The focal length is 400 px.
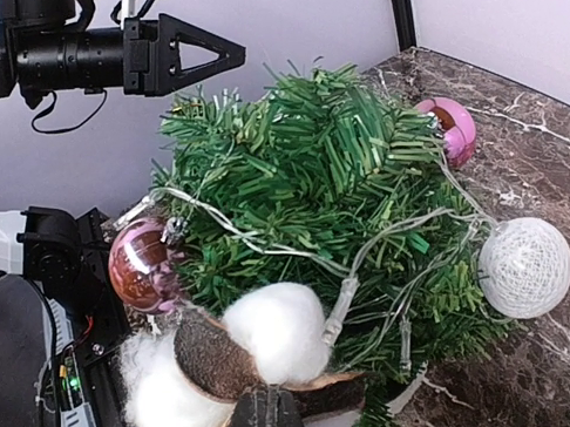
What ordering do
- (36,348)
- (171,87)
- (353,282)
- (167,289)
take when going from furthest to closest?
(36,348) > (171,87) > (167,289) > (353,282)

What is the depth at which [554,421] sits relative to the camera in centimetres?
25.9

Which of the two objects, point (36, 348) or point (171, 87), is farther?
point (36, 348)

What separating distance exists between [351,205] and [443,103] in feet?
0.346

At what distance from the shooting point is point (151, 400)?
98mm

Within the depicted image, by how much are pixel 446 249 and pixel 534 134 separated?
18.05 inches

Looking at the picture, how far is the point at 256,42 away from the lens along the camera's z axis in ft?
2.131

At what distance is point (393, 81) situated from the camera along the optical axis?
681 mm

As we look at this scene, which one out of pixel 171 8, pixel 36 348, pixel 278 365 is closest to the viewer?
pixel 278 365

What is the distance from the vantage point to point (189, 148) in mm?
178

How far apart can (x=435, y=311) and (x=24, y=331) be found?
1.852ft

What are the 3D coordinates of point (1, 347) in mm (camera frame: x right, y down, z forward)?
(-418, 204, 471)

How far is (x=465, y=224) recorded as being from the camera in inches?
6.62

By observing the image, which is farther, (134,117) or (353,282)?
(134,117)

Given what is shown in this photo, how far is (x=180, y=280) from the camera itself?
16.6 centimetres

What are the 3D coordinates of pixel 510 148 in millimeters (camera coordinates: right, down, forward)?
(312, -87, 491)

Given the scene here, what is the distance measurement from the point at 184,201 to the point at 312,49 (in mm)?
635

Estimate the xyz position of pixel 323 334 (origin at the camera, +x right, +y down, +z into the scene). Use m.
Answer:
(0.011, 0.034, 0.108)

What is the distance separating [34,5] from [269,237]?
0.292m

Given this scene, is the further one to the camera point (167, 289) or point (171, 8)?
point (171, 8)

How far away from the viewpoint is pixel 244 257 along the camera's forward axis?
14.2 cm

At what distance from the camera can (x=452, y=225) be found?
16.5 centimetres

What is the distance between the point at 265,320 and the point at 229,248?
0.049 metres
